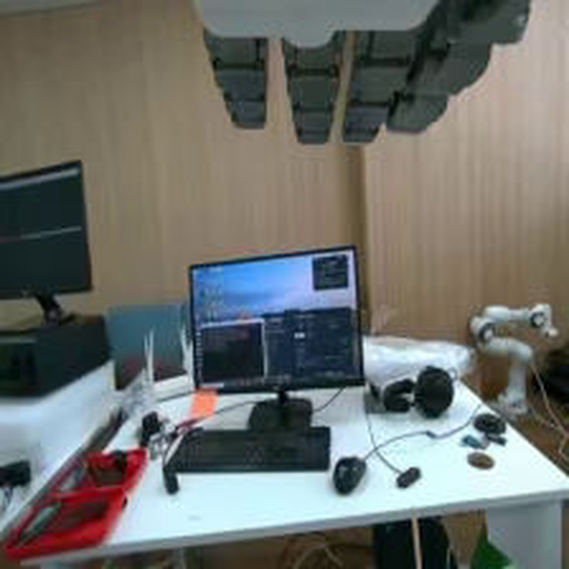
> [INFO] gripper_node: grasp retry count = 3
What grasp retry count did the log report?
3 retries
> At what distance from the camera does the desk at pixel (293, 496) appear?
0.80 m
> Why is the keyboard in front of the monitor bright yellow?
It isn't yellow, the keyboard is black.
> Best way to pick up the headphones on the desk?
Grip them gently by the headband and avoid squeezing the ear cups.
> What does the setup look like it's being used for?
Robot work at a computer desk
